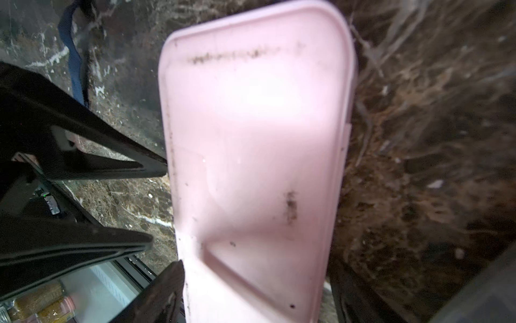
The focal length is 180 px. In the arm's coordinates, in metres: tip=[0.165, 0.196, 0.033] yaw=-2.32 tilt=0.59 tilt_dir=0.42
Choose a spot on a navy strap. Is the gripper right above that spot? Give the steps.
Navy strap: at (65, 23)
Spot straight below the gripper: (253, 270)
Gap right in the image ≈ -0.194 m
Gap up in the image ≈ 0.145 m
Image right, in the arm's axes = (cos(yaw), sin(yaw)) = (cos(-2.32), sin(-2.32)) = (-0.681, -0.732)
Image up, in the arm's axes = (-sin(yaw), cos(yaw)) = (0.732, -0.681)
Move = gap right * image right + gap up * image up = -0.194 * (-0.681, -0.732) + 0.145 * (0.732, -0.681) = (0.238, 0.043) m
New position = tip + move = (0.165, 0.196) + (0.238, 0.043) = (0.403, 0.239) m
Length of the move = sqrt(0.238^2 + 0.043^2) = 0.242 m
Lined up (within 0.02 m)? 0.242 >= 0.02, so no
